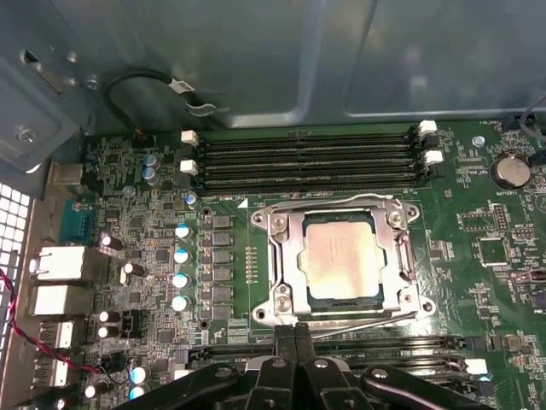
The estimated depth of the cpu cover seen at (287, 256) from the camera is 19.5 cm.
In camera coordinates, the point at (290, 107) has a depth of 21.1 cm.
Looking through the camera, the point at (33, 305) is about 16.6 cm away.
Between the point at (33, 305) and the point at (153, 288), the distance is 5.8 cm.
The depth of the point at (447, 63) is 17.6 cm.
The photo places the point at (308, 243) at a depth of 19.5 cm.
